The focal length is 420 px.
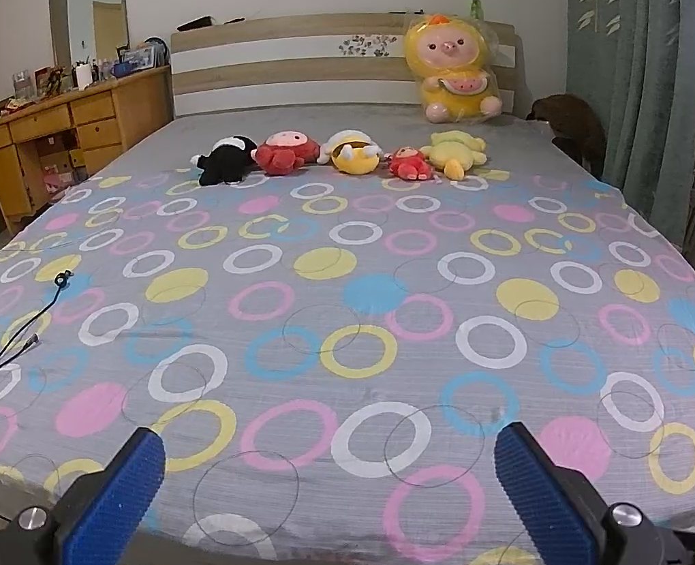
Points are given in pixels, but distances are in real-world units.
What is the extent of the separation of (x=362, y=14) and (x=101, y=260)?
1694mm

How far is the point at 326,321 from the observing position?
0.610 metres

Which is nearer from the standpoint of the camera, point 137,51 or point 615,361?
point 615,361

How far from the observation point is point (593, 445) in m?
0.403

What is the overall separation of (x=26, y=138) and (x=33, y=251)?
142.5 cm

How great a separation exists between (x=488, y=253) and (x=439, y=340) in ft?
0.921

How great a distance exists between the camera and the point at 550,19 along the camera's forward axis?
5.450 ft

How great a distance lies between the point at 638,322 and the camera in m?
0.587

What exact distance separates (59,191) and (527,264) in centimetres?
244.1

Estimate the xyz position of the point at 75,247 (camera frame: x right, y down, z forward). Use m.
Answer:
(-0.650, -0.096, 0.853)

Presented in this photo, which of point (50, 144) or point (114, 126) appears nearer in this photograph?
point (114, 126)

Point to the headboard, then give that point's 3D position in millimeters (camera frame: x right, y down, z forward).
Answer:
(333,61), at (-61, -1101, 1883)

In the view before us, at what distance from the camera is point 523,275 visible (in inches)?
28.00

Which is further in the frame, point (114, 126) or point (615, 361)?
point (114, 126)

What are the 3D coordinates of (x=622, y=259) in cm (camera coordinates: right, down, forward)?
(58.3, -6.0, 75.2)

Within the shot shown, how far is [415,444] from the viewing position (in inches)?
16.68

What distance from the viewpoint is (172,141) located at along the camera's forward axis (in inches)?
64.07

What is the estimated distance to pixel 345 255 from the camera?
2.524ft
